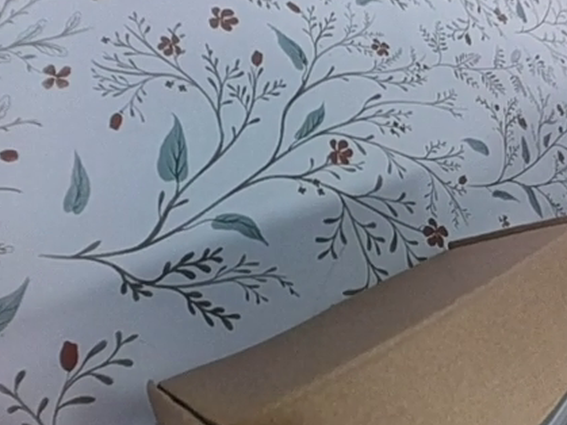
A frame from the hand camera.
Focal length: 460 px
Is the camera more than 44 cm away from point column 27, row 73? (yes/no)
No
Judging by depth only, is point column 251, row 157 nearer to the viewer than point column 71, row 145? (yes/no)
No
Estimate how far from the lens point column 214, row 173 is. Roughly is fine. Use a full sentence.
Relative to the camera, point column 214, row 173 sits at a depth of 21 cm.
Point column 27, row 73 is how far from point column 71, row 145? Roughly is fine. Use a full sentence.
The actual distance between point column 71, row 145 and point column 27, row 73 is close to 4 cm.
How far is point column 472, row 122 from me, looking through this camera? Roughly is fine. Use a full sentence.
In camera coordinates, point column 472, row 122 has a depth of 30 cm.
